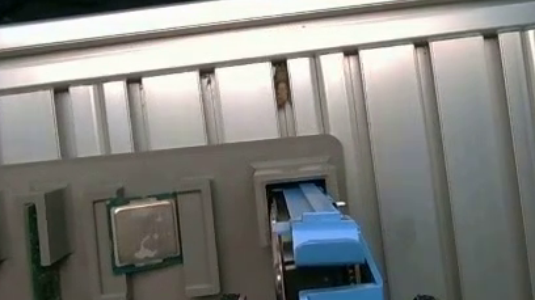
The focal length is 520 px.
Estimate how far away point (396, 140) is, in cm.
28.9
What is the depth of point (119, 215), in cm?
26.2
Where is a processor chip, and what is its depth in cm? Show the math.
Position in the image: (144, 223)
Edge pixels: (141, 198), (148, 267)
Span in pixels = sqrt((148 - 141)**2 + (267 - 198)**2) = 69 px
Actual span ~ 3.6 cm
Distance from the camera = focal length * actual span / span in pixels = 520 * 3.6 / 69 = 27.1 cm
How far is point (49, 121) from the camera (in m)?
0.281
